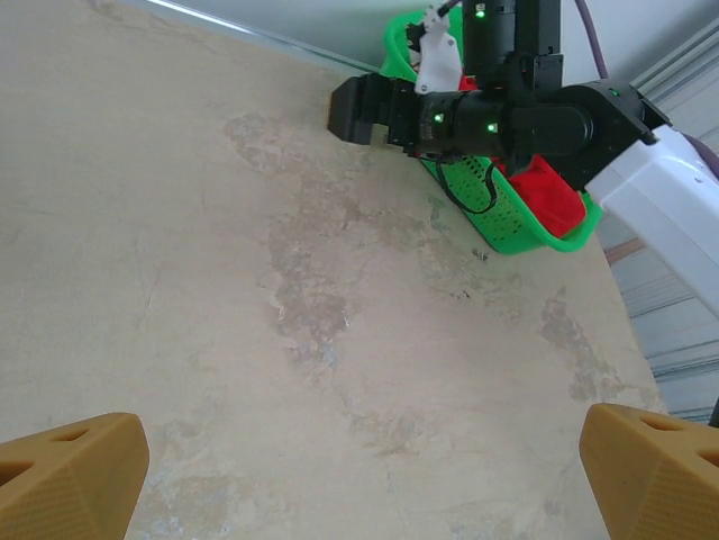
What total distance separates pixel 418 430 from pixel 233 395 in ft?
0.62

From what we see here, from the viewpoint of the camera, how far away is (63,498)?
0.07 meters

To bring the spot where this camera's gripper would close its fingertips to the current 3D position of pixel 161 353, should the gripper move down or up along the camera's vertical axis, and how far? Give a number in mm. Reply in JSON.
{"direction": "down", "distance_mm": 35}

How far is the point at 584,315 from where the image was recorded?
2.172ft

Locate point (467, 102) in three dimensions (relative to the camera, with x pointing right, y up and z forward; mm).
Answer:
(95, 138, 367)

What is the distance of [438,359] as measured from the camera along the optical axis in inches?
19.21

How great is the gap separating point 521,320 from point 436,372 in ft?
0.58

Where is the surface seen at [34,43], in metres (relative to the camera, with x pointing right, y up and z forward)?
(-0.299, 0.209, 0.405)

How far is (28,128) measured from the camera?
1.215 ft

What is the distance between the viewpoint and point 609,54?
793 millimetres

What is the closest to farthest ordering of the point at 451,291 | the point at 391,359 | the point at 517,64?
the point at 517,64 → the point at 391,359 → the point at 451,291

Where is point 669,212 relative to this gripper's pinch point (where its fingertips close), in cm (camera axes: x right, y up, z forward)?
(20.6, 7.1, 19.2)

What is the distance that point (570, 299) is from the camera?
2.165 feet

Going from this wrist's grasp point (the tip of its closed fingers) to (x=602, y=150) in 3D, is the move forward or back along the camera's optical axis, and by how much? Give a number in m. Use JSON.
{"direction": "forward", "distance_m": 0.203}

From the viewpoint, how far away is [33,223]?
0.34m

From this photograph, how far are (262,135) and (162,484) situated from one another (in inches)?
14.05

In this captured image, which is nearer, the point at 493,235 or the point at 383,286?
the point at 383,286

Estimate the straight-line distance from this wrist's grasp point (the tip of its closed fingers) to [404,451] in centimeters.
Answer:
36.2

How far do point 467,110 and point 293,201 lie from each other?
0.21m

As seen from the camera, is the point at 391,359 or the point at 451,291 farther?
the point at 451,291

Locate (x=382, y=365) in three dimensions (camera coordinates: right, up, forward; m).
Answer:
(0.028, -0.100, 0.449)

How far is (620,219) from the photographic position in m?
0.31

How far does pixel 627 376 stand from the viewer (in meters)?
0.65

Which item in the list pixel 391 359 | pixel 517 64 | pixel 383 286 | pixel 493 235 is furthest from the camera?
pixel 493 235

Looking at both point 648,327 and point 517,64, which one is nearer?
point 517,64

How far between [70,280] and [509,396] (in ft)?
1.53

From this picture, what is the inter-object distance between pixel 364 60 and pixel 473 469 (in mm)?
616
